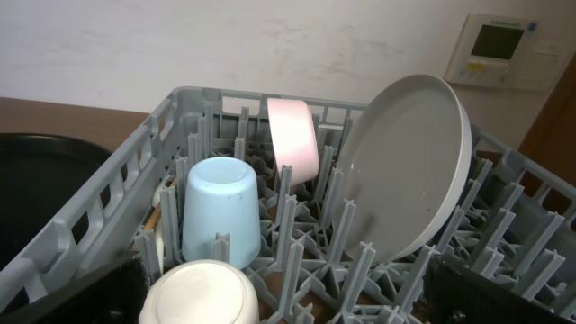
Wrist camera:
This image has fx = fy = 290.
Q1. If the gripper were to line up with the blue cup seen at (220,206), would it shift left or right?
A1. Looks like left.

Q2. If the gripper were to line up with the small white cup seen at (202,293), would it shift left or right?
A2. Looks like left.

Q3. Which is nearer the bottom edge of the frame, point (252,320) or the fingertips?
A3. Point (252,320) is nearer the bottom of the frame than the fingertips.

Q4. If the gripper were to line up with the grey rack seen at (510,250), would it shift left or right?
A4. Looks like right.

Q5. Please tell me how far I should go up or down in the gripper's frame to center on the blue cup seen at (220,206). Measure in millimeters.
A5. The TCP, moving up or down in the gripper's frame to center on the blue cup seen at (220,206), needs to go 56 millimeters down.

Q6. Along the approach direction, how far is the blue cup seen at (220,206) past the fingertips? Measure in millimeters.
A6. 121 millimeters ahead.

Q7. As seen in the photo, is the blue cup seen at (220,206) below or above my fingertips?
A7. The blue cup seen at (220,206) appears above the fingertips in the photo.

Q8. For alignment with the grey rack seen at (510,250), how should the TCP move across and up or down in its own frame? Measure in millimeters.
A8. The in-plane displacement from the gripper axis to the grey rack seen at (510,250) amounts to 259 millimeters to the right and 161 millimeters down.

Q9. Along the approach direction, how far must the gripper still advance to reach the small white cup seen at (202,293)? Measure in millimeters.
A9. The small white cup seen at (202,293): 33 millimeters.

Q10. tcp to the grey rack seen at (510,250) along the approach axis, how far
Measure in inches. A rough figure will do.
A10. The grey rack seen at (510,250) is 8 inches ahead.

